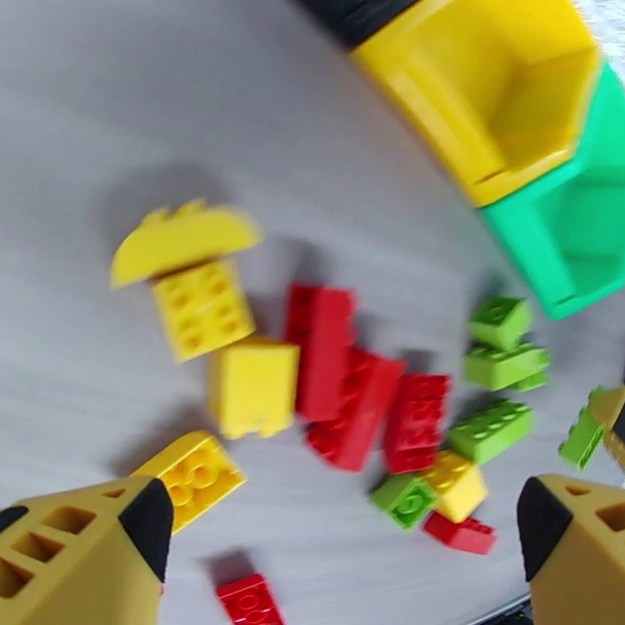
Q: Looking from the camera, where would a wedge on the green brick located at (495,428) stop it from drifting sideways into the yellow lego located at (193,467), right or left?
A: left
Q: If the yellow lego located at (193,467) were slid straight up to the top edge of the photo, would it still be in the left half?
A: yes
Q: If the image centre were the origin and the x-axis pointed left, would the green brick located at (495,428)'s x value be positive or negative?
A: negative
